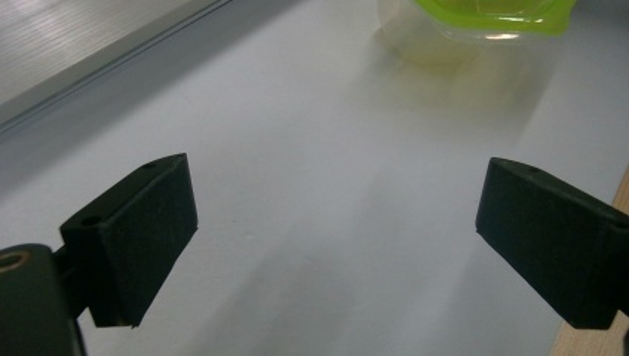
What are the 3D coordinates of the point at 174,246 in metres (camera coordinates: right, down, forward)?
(-0.037, 0.018, 0.084)

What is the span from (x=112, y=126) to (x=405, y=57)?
0.183m

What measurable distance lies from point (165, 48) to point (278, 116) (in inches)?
3.88

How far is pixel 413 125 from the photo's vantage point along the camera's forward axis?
0.181 m

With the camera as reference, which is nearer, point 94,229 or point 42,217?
point 94,229

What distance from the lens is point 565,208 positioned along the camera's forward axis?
0.229ft

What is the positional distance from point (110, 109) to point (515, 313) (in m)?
0.227

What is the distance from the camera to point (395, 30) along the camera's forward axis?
0.227m

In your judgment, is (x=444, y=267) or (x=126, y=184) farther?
(x=444, y=267)

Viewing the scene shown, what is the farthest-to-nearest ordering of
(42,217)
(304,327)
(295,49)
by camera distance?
(295,49), (42,217), (304,327)

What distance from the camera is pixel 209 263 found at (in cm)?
13.8

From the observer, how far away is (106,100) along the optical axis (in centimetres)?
18.8

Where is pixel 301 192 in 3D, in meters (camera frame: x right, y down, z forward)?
(-0.006, 0.007, 0.157)

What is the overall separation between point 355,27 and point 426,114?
9.0 cm

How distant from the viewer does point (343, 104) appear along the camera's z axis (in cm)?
18.9

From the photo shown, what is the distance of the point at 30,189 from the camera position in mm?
156

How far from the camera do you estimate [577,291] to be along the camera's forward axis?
0.067 metres

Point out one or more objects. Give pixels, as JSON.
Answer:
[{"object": "container", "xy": [481, 18]}]
